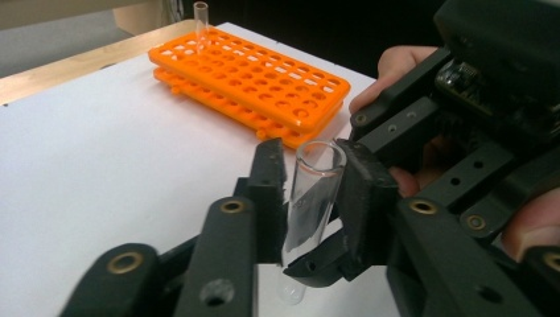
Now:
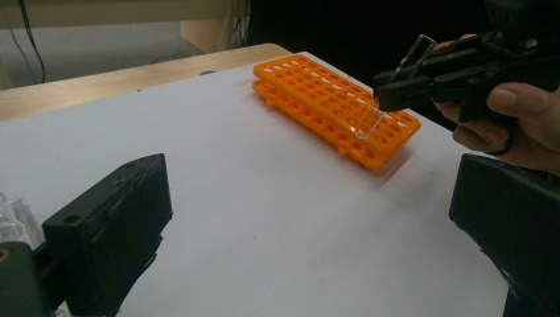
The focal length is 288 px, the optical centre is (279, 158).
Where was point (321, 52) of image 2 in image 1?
[264, 20]
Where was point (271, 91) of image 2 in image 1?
[176, 77]
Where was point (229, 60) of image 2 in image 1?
[137, 47]
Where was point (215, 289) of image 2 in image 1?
out of view
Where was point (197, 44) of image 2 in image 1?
[136, 33]
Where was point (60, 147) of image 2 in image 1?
out of view
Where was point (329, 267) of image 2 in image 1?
hidden
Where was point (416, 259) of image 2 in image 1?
hidden
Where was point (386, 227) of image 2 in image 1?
hidden
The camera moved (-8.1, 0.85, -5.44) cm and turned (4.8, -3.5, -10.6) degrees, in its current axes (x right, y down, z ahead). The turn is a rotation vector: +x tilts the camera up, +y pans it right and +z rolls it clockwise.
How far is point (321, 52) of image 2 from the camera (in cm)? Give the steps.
In image 1: (264, 20)
Lens distortion: small
With the camera's turn undone = (264, 20) rotated by (-4.8, 3.5, 10.6) degrees = (304, 50)
Parallax in x = 304 - 321 = -17 px
Pixels from centre = 304 - 279 = 25 px
Depth = (focal length × move right - pixels from centre × move ahead) / parallax = (288 × (-8.1) - 25 × (-5.44)) / (-17) = (-2332.8 - (-136)) / (-17) = -2196.8 / (-17) = 129.2 cm
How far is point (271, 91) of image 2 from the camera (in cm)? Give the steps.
In image 1: (176, 77)
Lens distortion: small
With the camera's turn undone = (176, 77) rotated by (-4.8, 3.5, 10.6) degrees = (211, 88)
Parallax in x = 211 - 271 = -60 px
Pixels from centre = 211 - 279 = -68 px
Depth = (focal length × move right - pixels from centre × move ahead) / parallax = (288 × (-8.1) - (-68) × (-5.44)) / (-60) = (-2332.8 - 369.92) / (-60) = -2702.72 / (-60) = 45.0 cm
